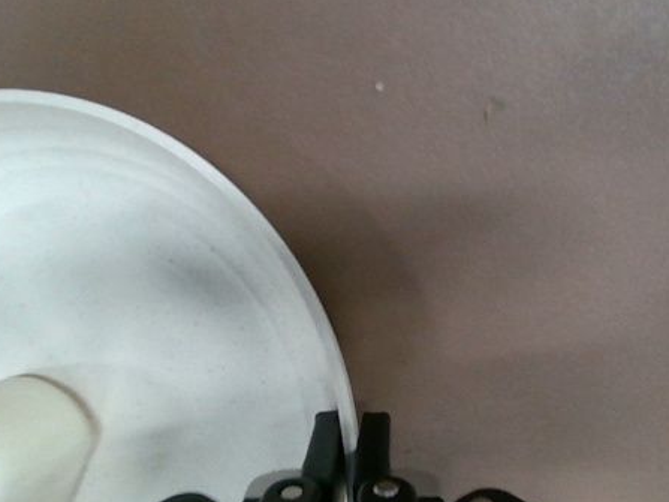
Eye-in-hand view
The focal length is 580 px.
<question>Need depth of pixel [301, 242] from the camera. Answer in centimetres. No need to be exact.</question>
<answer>17cm</answer>
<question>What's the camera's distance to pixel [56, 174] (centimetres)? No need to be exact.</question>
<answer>17cm</answer>
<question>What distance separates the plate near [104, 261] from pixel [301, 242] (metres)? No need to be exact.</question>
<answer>0.06m</answer>
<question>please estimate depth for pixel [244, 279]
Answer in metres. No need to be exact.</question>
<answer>0.17m</answer>
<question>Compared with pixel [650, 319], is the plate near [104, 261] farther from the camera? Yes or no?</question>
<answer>yes</answer>
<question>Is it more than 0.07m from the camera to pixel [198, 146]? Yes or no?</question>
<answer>yes</answer>
